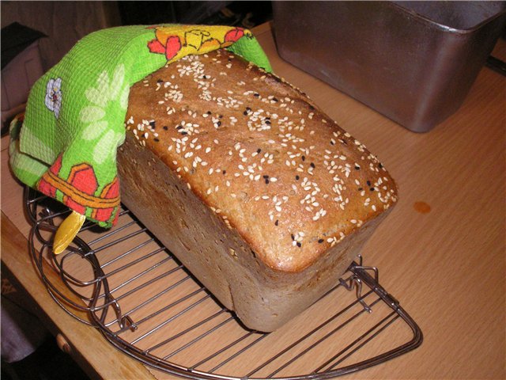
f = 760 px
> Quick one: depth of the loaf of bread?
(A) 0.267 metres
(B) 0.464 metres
(B)
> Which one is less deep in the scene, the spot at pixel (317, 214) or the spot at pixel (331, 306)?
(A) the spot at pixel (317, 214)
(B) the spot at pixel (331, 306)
(A)
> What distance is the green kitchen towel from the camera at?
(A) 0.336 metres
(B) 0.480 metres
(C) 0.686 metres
(B)
